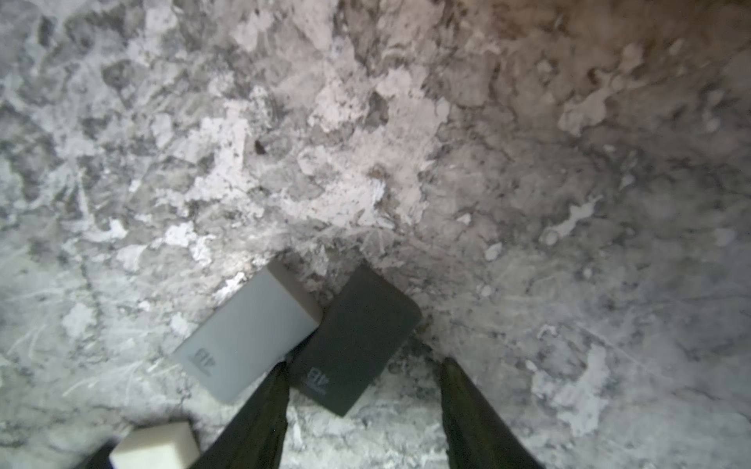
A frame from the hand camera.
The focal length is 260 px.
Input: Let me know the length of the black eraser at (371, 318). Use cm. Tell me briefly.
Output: The span of the black eraser at (371, 318) along its longest direction is 4.6 cm.
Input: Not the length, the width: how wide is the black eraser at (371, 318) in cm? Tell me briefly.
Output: The physical width of the black eraser at (371, 318) comes out to 2.5 cm.
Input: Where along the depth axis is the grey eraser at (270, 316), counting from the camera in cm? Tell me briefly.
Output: The z-distance from the camera to the grey eraser at (270, 316) is 8.5 cm.
